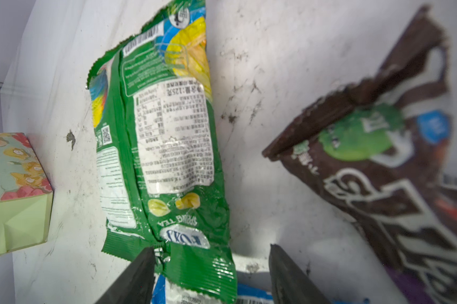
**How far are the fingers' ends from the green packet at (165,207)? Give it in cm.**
3.5 centimetres

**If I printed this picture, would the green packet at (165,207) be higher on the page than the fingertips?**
yes

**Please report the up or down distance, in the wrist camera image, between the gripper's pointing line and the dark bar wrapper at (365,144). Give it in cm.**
6.6 centimetres up

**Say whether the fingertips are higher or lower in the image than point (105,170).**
lower

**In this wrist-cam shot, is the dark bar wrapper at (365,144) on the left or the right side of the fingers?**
right

